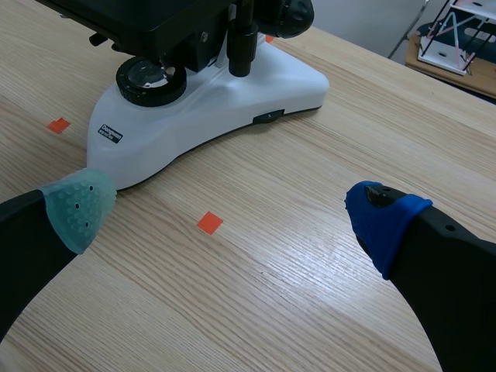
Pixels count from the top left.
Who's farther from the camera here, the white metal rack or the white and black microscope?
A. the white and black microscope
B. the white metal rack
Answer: B
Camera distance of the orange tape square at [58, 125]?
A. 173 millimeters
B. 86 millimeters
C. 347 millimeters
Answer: C
